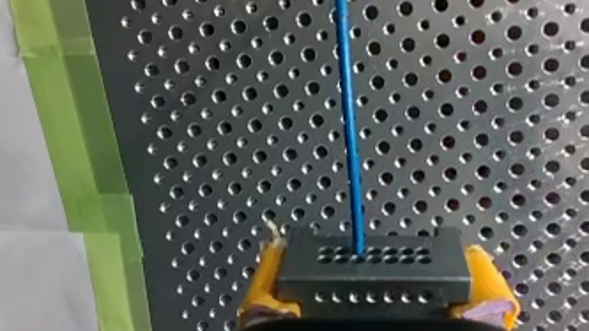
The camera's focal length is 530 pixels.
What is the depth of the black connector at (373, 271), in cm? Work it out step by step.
Real size ≈ 4.0 cm
Opposite edges: (282, 270), (469, 273)
Size in the image = sqrt((469 - 282)^2 + (273 - 270)^2) = 187 px
Depth = focal length * real size / size in the image = 530 * 4.0 / 187 = 11.3 cm
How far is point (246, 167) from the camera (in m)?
0.344
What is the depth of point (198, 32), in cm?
32.4
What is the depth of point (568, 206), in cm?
32.7
